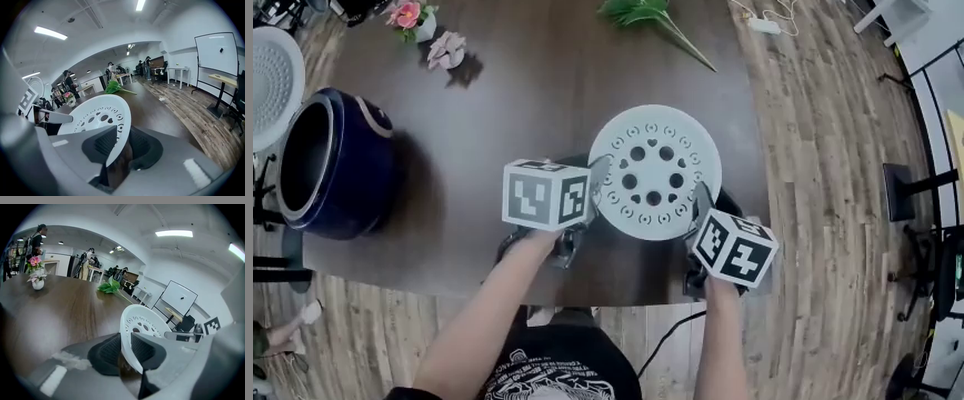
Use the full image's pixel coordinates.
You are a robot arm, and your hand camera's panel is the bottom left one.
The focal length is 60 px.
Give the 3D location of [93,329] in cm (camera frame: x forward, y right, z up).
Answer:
(14.3, -8.7, -7.3)

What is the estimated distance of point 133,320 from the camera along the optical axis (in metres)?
0.168

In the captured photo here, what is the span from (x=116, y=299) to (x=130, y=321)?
0.822ft

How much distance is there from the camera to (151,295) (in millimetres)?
2667

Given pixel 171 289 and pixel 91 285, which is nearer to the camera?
pixel 91 285

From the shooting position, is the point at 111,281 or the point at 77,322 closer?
the point at 77,322

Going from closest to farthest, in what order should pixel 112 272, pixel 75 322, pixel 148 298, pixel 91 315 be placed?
pixel 75 322
pixel 91 315
pixel 148 298
pixel 112 272

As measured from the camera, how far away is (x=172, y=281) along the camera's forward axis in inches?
71.81

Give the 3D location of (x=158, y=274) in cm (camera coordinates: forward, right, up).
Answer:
(244.4, 165.7, 145.9)

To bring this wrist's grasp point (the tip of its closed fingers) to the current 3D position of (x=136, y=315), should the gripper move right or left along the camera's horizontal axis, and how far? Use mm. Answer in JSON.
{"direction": "right", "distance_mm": 30}

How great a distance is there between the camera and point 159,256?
2333mm

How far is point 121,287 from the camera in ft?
13.505

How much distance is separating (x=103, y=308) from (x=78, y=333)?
14.3 centimetres

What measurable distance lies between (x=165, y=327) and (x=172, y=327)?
2588 millimetres

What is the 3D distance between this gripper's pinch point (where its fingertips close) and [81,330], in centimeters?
12.4

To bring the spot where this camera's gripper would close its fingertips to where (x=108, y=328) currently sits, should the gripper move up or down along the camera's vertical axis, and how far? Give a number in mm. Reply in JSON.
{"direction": "down", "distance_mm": 25}

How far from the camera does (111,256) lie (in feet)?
15.238

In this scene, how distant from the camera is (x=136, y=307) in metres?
0.169

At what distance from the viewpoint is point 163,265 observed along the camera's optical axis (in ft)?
7.200

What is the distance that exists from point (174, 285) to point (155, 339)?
2.649 meters

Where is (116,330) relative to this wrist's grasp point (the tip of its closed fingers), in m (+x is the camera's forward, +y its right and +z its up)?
(0.069, -0.033, -0.035)

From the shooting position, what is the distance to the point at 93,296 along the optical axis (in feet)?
0.956

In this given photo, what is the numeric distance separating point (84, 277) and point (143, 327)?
108.51 inches

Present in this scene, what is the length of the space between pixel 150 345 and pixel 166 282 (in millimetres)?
2939

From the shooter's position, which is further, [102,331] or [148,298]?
[148,298]

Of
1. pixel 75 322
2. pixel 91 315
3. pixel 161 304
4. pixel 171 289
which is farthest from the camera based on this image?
pixel 161 304

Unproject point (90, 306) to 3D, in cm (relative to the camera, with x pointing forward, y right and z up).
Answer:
(21.9, -13.9, -0.8)
